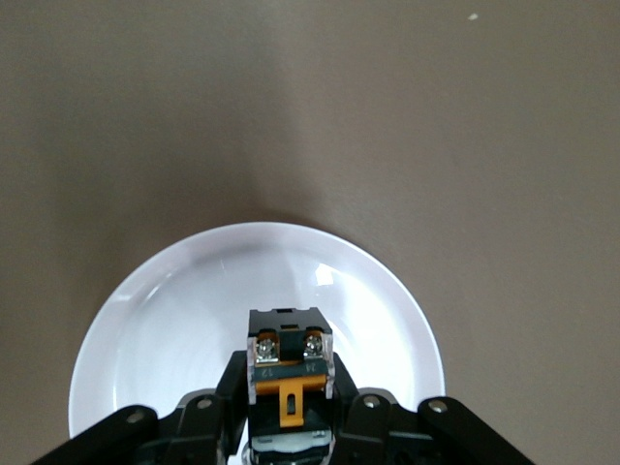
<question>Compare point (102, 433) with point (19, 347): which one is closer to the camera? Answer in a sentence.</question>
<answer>From the camera's viewpoint, the closer of point (102, 433) and point (19, 347) is point (102, 433).</answer>
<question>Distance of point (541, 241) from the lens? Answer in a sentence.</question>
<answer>The estimated depth of point (541, 241) from the camera is 0.215 metres.</answer>
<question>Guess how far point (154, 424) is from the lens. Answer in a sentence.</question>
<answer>From the viewpoint of this photo, point (154, 424) is 0.109 metres away.</answer>
